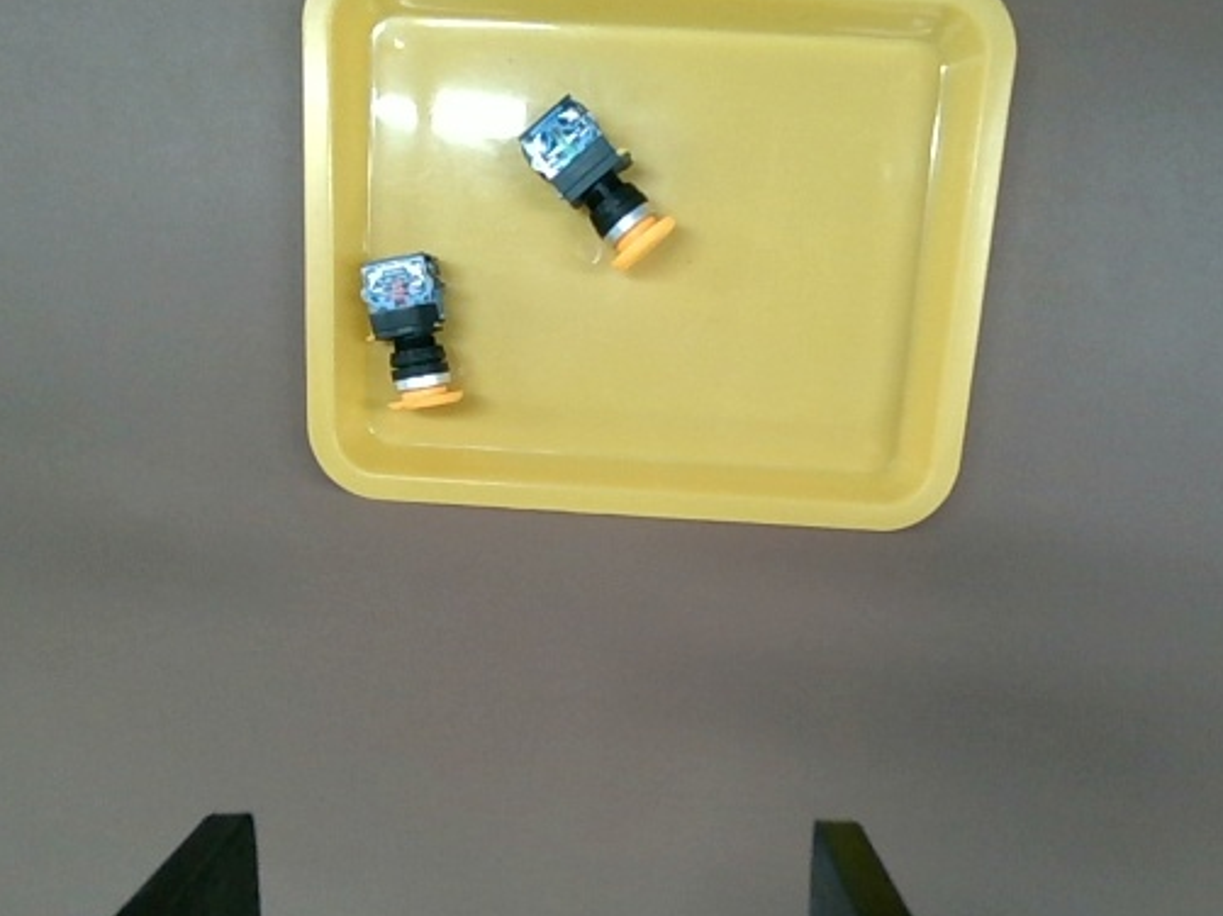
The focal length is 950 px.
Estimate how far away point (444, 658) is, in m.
0.54
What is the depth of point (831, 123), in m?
0.47
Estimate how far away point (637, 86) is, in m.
0.47
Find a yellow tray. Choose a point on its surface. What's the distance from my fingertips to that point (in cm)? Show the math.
Where the fingertips would meet: pixel (543, 841), depth ≈ 16.4 cm
Yellow tray: pixel (775, 373), depth ≈ 49.9 cm
Forward = object depth - fingertip depth = 49.9 - 16.4 = 33.5 cm
Right of the fingertips ≈ 10.1 cm
Down from the fingertips ≈ -12.6 cm
Straight-line distance = sqrt(forward^2 + right^2 + down^2) = sqrt(33.5^2 + 10.1^2 + (-12.6)^2) = 37.2 cm
